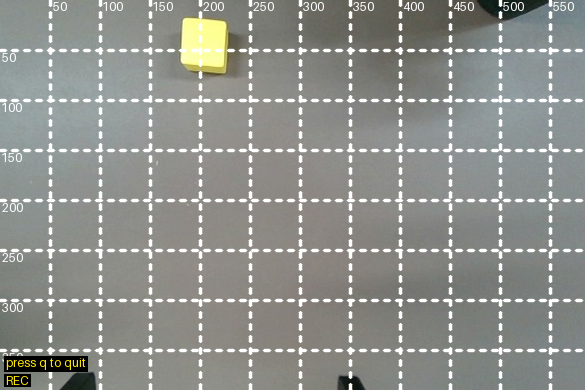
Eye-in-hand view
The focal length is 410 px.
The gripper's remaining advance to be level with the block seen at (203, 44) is 326 millimeters.
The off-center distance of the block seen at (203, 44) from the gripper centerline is 36 millimeters to the left.
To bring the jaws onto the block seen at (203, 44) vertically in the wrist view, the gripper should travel 239 millimeters up.
